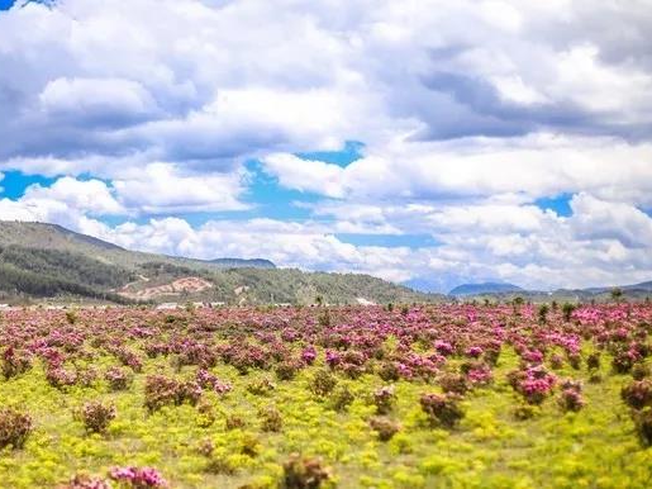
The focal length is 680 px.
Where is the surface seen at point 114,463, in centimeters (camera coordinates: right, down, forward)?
(-705, 728, 2228)

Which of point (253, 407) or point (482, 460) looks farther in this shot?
point (253, 407)

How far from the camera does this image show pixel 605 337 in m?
39.8

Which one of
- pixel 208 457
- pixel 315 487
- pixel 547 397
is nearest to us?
pixel 315 487

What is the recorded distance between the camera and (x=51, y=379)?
34666 millimetres

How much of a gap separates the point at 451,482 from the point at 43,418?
727 inches

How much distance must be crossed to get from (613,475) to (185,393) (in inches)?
751

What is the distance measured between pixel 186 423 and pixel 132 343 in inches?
1021

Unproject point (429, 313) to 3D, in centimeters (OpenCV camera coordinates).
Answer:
(1003, 670, 6631)

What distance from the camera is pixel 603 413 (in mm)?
23891

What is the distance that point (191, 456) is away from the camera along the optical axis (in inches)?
894

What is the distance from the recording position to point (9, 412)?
1001 inches

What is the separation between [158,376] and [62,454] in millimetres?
9175

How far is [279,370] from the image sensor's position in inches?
1435

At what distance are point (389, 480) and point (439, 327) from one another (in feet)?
107

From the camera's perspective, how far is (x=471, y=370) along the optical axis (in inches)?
1262

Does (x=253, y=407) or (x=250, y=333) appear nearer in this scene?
(x=253, y=407)

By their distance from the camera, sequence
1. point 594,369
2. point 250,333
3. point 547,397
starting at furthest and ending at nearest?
point 250,333
point 594,369
point 547,397

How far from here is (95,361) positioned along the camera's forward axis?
141ft

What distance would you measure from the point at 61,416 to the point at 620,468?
22.2 metres

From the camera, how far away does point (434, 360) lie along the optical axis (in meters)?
36.2

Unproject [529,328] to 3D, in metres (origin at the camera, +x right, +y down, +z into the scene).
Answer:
(14.36, 5.95, 48.62)

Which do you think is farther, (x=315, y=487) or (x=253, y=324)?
(x=253, y=324)
